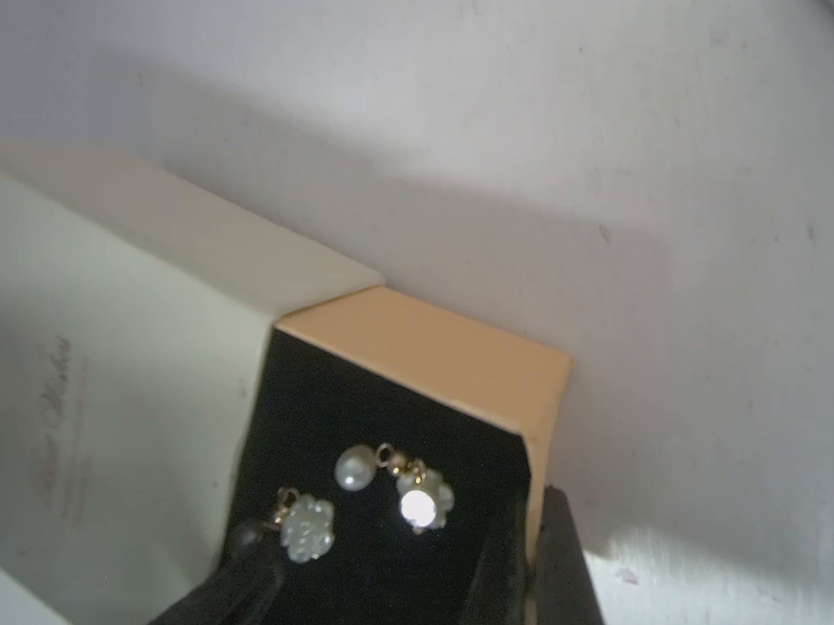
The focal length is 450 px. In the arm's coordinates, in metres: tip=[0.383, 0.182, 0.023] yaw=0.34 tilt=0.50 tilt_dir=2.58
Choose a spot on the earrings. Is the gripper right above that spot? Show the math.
Earrings: pixel (419, 504)
Spot straight below the gripper: (523, 476)
Error right in the image ≈ -0.017 m
Error up in the image ≈ 0.002 m
Image right, in the arm's axes = (cos(yaw), sin(yaw)) = (cos(0.34), sin(0.34)) = (0.943, 0.333)
Image up, in the arm's axes = (-sin(yaw), cos(yaw)) = (-0.333, 0.943)
Move = error right × image right + error up × image up = -0.017 × (0.943, 0.333) + 0.002 × (-0.333, 0.943) = (-0.017, -0.004) m
Goal = tip + move = (0.383, 0.182) + (-0.017, -0.004) = (0.366, 0.178) m
Distance to move = √((-0.017)² + (-0.004)²) = 0.017 m
Lined up (within 0.02 m)? 0.017 < 0.02, so yes
